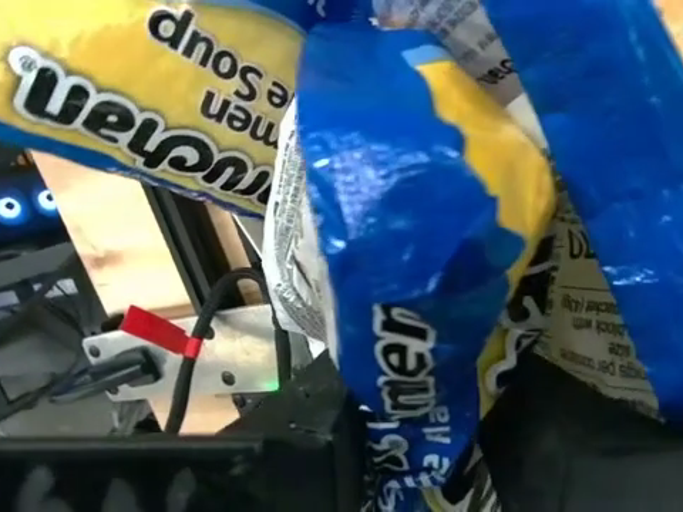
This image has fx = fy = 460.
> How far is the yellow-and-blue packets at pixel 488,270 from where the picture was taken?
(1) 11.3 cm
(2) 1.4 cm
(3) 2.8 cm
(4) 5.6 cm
4
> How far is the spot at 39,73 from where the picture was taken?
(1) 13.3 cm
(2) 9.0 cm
2
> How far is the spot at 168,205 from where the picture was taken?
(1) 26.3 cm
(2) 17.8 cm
1
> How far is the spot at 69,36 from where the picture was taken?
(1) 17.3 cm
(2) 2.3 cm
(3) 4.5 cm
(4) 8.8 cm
4
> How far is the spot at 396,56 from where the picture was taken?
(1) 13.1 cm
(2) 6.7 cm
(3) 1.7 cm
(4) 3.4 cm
2
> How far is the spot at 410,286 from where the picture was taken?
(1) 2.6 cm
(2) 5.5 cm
2
